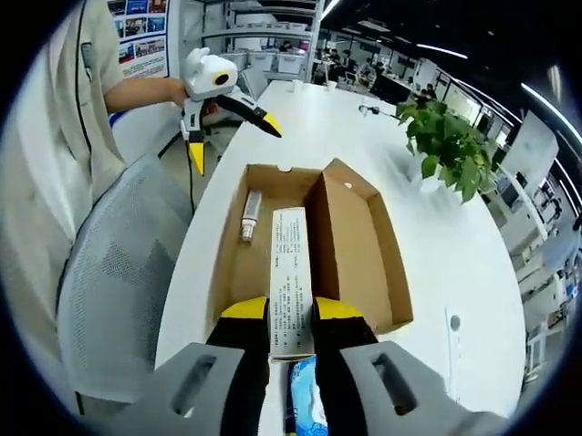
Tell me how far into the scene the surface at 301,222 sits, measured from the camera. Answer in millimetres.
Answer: 150 millimeters
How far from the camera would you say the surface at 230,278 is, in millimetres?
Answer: 285 millimeters
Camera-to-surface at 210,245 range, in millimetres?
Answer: 340 millimeters
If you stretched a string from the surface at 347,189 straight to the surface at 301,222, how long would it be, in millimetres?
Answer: 280 millimeters
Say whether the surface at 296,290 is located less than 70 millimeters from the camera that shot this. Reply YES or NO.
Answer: NO
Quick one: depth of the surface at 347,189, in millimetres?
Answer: 398 millimeters
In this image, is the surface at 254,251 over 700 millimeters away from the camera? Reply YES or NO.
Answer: NO
